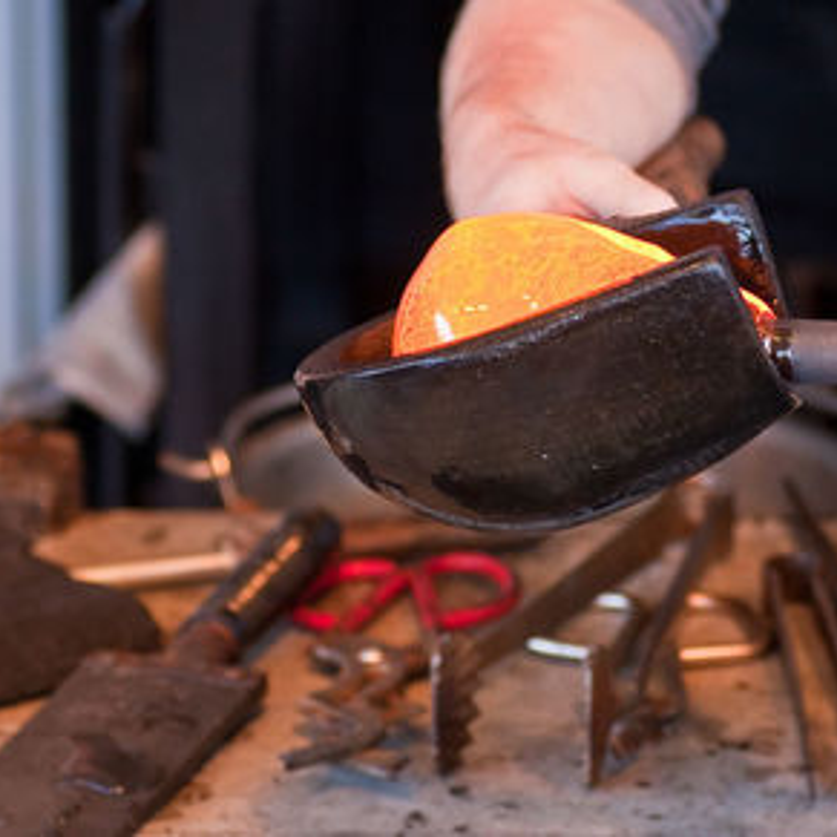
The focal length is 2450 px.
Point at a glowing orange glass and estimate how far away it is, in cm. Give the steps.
Location: (516, 274)
Opposite edges: (404, 297), (752, 294)
Apparent span = sqrt((752 - 404)^2 + (297 - 294)^2) = 348 px
Actual span: about 11.9 cm
Distance = focal length * actual span / apparent span = 2450 * 11.9 / 348 = 83.8 cm
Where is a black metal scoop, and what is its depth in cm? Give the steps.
Location: (565, 389)
Opposite edges: (340, 458), (778, 303)
Apparent span = sqrt((778 - 340)^2 + (458 - 303)^2) = 465 px
Actual span: about 15.3 cm
Distance = focal length * actual span / apparent span = 2450 * 15.3 / 465 = 80.6 cm
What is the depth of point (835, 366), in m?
0.80
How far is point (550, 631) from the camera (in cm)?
114.4
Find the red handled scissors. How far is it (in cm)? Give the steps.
Location: (412, 585)
Opposite edges: (300, 599), (516, 582)
Apparent span = sqrt((516 - 300)^2 + (599 - 582)^2) = 217 px
Actual span: about 10.6 cm
Distance = focal length * actual span / apparent span = 2450 * 10.6 / 217 = 119.7 cm
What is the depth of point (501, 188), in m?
0.94
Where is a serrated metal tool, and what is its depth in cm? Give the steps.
Location: (539, 622)
Opposite edges: (432, 714), (680, 496)
Apparent span = sqrt((680 - 432)^2 + (714 - 496)^2) = 330 px
Actual span: about 15.0 cm
Distance = focal length * actual span / apparent span = 2450 * 15.0 / 330 = 111.4 cm
